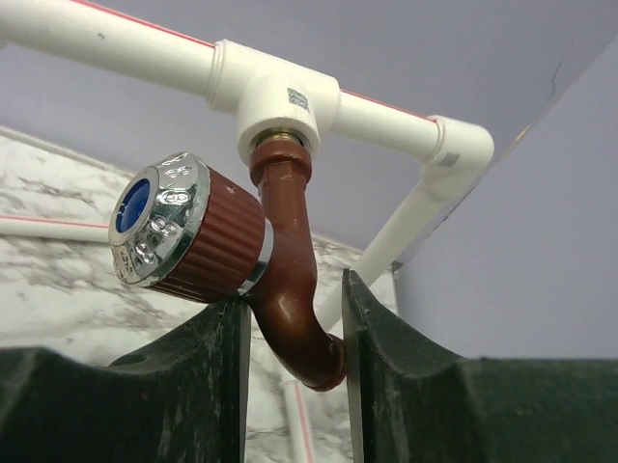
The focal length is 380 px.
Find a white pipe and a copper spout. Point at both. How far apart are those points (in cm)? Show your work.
White pipe: at (14, 226), depth ≈ 47.2 cm
Copper spout: at (280, 299), depth ≈ 12.2 cm
Gap in the image plane ≈ 36.8 cm
Depth gap = 47.2 - 12.2 = 35.0 cm
Distance = √(gap in the image plane² + depth gap²) = √(36.8² + 35.0²) = 50.8 cm
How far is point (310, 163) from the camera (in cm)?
16.4
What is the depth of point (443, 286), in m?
0.624
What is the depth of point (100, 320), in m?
0.454
